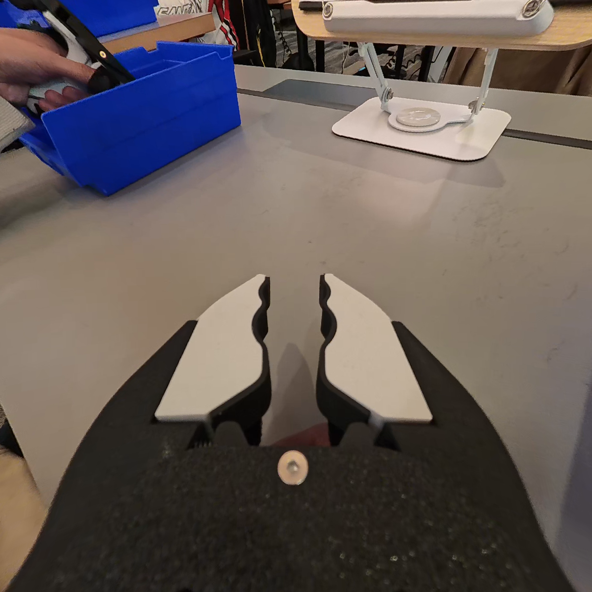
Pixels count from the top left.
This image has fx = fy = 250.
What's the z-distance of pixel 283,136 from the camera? approximately 0.410 metres
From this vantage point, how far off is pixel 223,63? approximately 0.373 metres
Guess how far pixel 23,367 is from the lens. approximately 0.201 metres
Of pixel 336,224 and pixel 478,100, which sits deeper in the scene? pixel 478,100
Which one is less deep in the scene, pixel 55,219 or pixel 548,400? pixel 548,400
